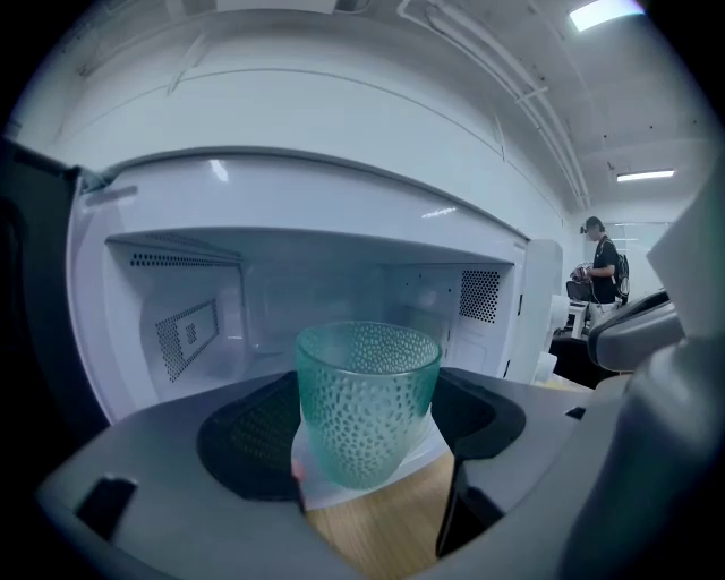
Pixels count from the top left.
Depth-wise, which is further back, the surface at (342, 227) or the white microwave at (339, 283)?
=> The white microwave at (339, 283) is the farther one.
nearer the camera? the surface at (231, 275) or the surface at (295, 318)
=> the surface at (231, 275)
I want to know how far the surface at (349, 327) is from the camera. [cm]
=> I'd say 10.5 cm.
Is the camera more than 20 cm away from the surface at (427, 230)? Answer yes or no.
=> no
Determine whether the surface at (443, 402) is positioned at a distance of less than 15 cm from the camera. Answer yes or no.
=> yes
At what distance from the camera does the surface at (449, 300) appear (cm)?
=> Somewhere near 21.1 cm.
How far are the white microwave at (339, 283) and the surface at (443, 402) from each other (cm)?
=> It's about 29.4 cm.
